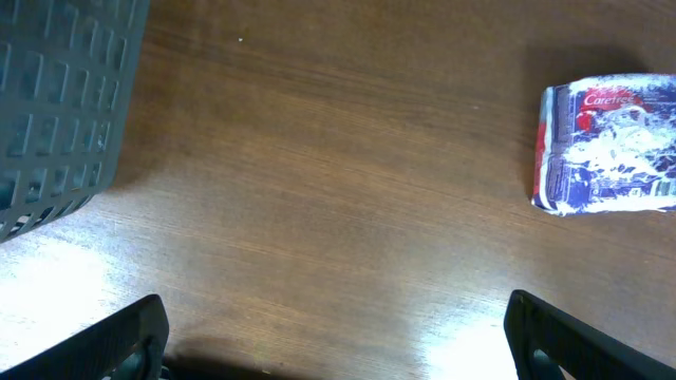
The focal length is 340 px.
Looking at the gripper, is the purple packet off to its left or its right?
The answer is right.
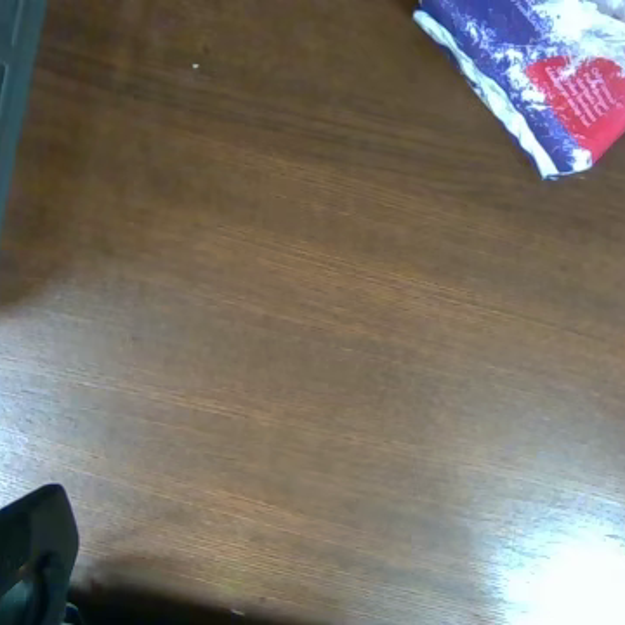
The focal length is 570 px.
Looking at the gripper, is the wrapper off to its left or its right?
The answer is right.
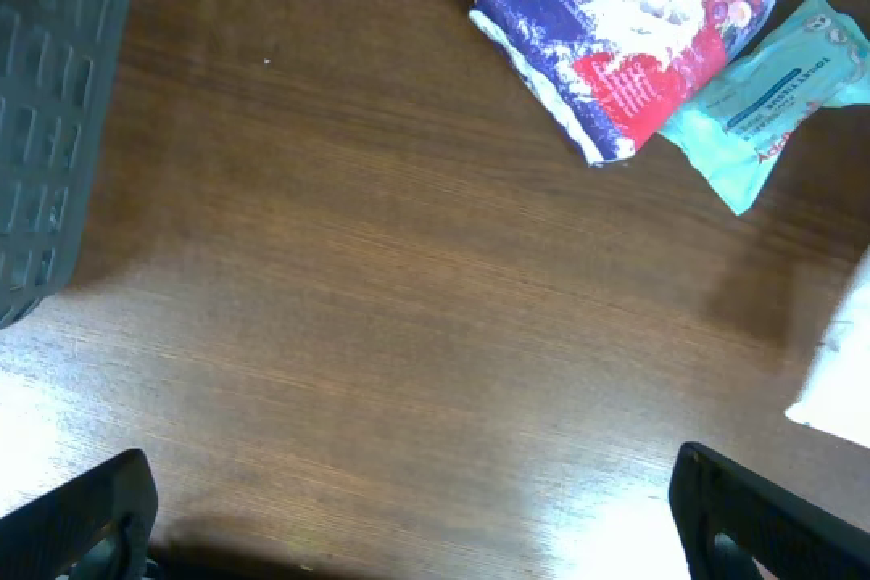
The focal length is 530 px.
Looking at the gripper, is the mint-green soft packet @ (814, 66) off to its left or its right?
The answer is right.
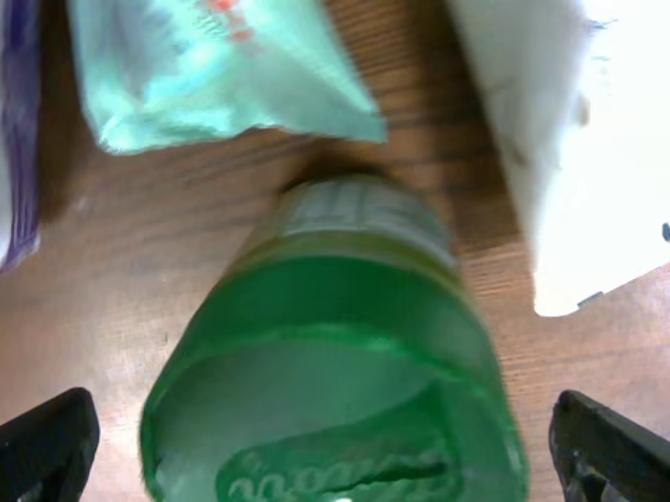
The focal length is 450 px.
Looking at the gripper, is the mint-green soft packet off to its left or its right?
The answer is left.
